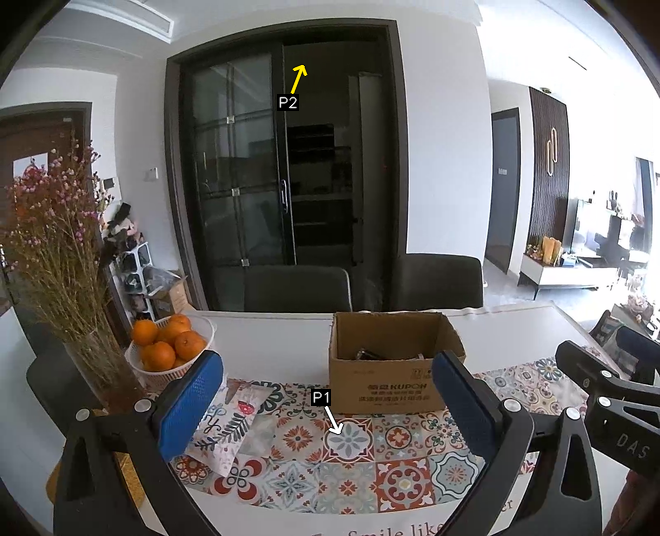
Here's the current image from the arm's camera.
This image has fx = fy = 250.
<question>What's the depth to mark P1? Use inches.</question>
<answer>16.3</answer>
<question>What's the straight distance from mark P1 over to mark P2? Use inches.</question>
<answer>93.7</answer>
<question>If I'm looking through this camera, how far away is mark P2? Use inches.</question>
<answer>61.2</answer>
